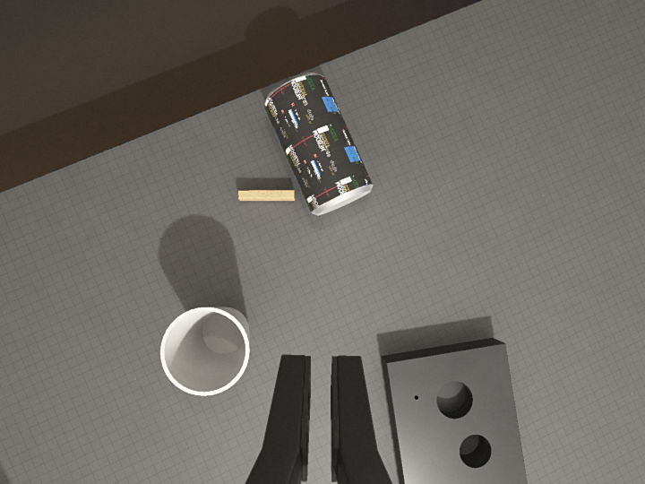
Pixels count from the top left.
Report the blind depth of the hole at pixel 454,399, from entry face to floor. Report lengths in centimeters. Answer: 1.7 centimetres
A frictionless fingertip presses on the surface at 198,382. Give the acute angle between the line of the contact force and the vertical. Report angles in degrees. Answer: 82 deg
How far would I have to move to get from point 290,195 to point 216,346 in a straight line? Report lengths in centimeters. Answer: 17.2 centimetres
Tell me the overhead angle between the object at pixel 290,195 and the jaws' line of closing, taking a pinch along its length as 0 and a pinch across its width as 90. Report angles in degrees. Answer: 2 deg
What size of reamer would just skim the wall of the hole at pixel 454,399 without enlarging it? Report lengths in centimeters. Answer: 3.7 centimetres
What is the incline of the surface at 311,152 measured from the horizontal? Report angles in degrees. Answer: 24 deg
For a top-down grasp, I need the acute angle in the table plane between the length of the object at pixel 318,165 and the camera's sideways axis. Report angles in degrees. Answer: 66 deg
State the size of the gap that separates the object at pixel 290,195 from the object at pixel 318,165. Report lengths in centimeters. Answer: 0.9 centimetres
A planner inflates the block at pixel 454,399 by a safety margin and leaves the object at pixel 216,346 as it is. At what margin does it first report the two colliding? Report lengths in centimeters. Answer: 13.6 centimetres
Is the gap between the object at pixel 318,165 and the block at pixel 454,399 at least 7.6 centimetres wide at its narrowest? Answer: yes
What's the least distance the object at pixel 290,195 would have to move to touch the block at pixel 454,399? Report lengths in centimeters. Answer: 18.9 centimetres
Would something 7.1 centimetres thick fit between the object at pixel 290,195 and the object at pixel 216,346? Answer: yes
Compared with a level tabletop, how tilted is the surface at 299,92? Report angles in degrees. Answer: 2 deg
